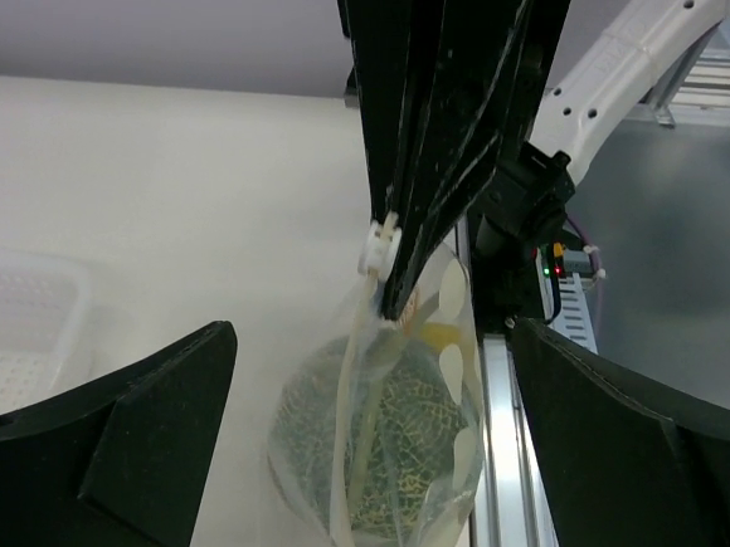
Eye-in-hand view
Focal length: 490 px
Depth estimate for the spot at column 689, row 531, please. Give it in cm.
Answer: Looks like 6.7 cm.
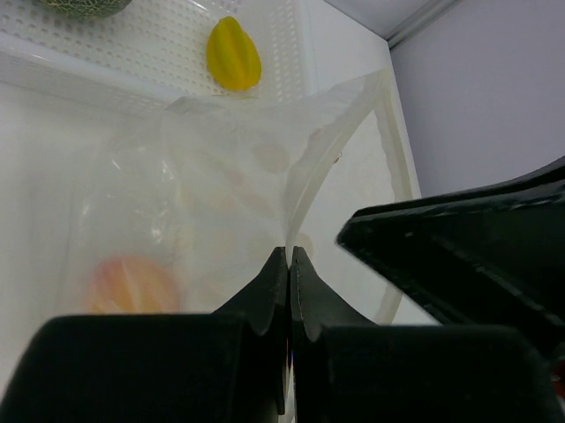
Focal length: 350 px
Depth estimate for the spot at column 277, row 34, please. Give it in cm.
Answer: Looks like 44.4 cm.
